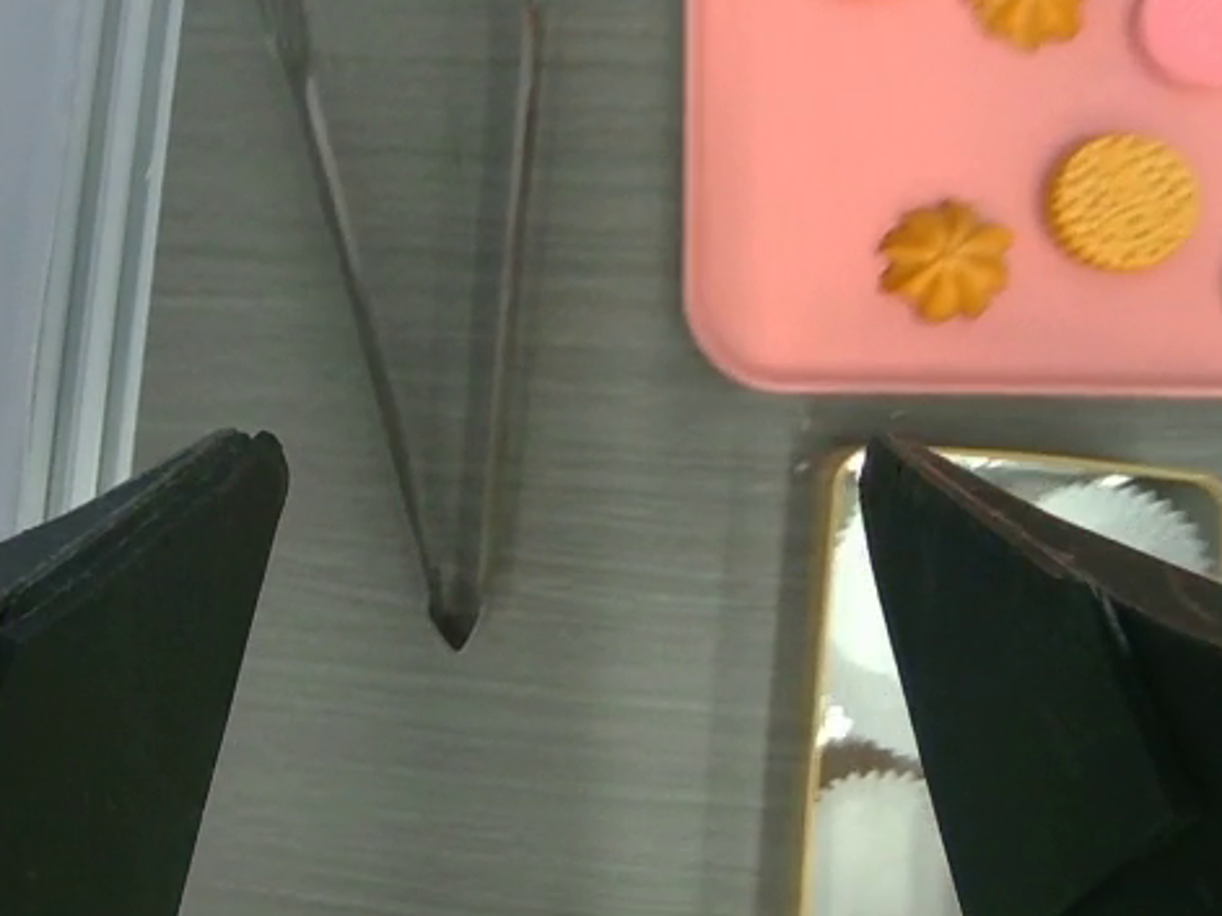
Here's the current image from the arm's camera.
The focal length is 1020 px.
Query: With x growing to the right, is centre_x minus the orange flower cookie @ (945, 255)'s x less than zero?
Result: Yes
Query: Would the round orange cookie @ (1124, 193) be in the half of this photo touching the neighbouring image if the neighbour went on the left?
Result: No
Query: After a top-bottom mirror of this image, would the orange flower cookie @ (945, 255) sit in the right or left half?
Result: Right
